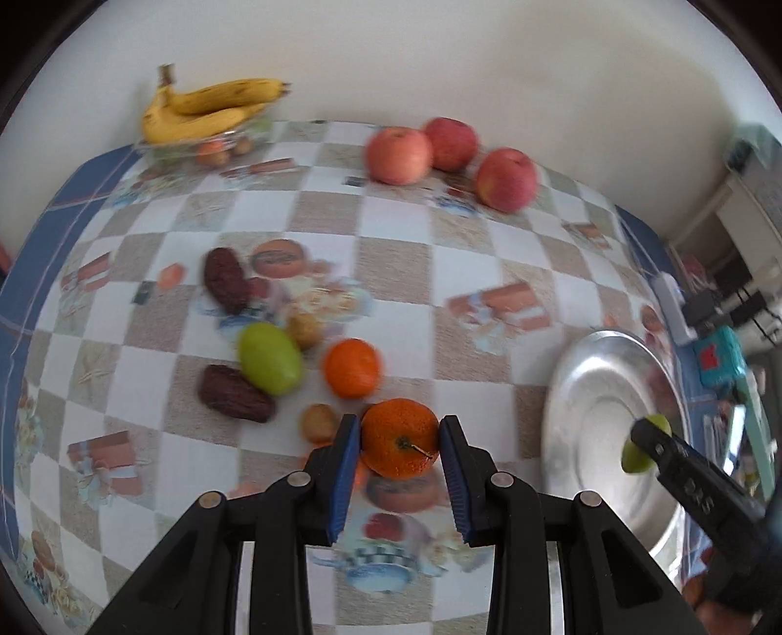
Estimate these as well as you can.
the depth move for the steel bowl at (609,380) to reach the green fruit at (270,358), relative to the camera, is closer
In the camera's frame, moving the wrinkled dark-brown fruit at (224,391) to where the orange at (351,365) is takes 7.9 cm right, 1.6 cm up and 1.8 cm forward.
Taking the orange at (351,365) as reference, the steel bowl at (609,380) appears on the right side in the photo.
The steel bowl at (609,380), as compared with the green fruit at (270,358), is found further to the right in the image.
